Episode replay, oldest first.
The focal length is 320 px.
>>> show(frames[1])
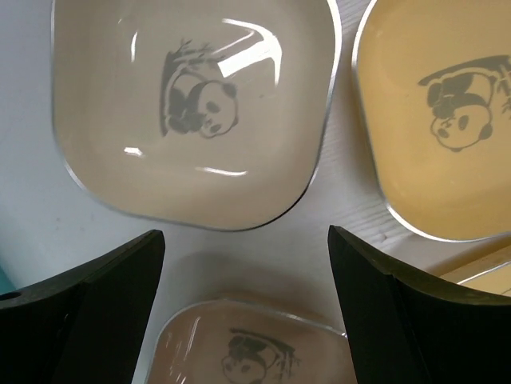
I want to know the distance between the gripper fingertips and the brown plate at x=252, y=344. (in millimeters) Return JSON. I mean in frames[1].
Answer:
{"answer_mm": 122}
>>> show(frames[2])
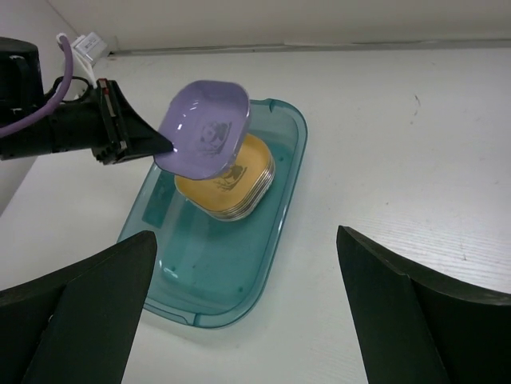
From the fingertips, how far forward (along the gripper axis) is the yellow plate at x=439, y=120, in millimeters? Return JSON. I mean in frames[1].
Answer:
{"answer_mm": 71}
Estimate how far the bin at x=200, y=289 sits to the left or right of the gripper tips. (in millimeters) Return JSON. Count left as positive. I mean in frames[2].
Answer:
{"left_mm": 84}
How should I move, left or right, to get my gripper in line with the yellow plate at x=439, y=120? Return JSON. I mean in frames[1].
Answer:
{"answer": "right"}
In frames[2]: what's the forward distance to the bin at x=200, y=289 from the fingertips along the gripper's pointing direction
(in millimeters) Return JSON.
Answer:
{"answer_mm": 126}
